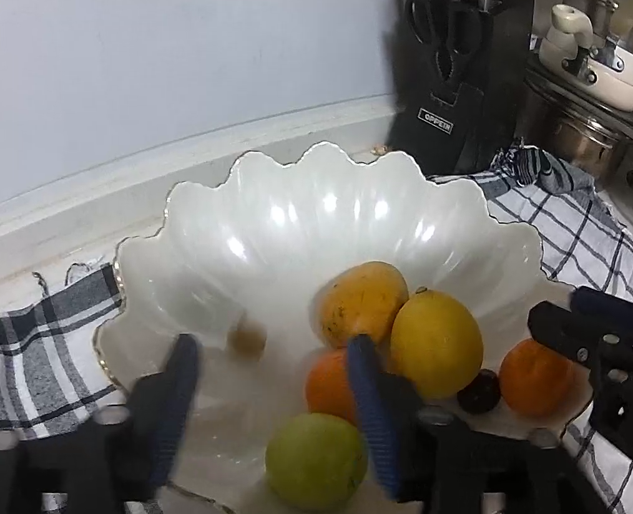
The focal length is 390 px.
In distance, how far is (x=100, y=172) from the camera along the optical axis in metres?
0.270

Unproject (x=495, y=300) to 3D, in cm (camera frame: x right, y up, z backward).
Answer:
(13.2, -3.3, -26.0)

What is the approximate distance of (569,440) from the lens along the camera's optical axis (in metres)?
0.207

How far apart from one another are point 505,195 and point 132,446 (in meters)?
0.445

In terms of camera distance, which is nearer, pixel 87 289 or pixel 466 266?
pixel 87 289

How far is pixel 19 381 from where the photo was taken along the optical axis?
0.191m

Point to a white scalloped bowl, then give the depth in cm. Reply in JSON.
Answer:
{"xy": [340, 162], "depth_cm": 29.8}

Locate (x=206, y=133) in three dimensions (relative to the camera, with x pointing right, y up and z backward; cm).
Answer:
(-9.5, 10.9, -31.6)

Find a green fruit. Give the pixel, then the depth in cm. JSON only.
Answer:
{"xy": [315, 461], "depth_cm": 14.6}

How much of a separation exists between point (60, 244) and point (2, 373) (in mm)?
123

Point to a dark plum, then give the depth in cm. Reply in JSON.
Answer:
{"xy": [477, 393], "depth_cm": 20.5}

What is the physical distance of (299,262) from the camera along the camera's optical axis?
11.24 inches

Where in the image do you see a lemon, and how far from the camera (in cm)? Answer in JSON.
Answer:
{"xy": [437, 343], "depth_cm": 19.4}

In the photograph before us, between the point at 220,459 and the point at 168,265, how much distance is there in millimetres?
122

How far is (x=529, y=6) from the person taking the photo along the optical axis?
286 mm

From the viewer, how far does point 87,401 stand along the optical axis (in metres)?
0.195

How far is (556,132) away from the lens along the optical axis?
0.435m

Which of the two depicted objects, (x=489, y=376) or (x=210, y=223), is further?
(x=210, y=223)

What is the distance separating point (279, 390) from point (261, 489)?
0.234 ft

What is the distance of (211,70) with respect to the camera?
0.278m

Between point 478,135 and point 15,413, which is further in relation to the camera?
point 478,135

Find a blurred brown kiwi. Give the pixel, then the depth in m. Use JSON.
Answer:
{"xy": [248, 340], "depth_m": 0.238}

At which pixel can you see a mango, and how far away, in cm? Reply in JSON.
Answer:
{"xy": [362, 299], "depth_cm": 22.6}
